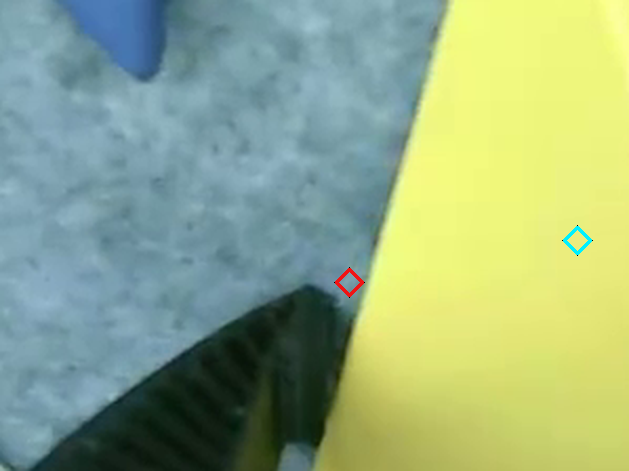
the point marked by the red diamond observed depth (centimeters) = 11.1
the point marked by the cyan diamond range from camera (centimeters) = 8.6
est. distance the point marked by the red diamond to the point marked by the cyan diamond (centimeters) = 3.3
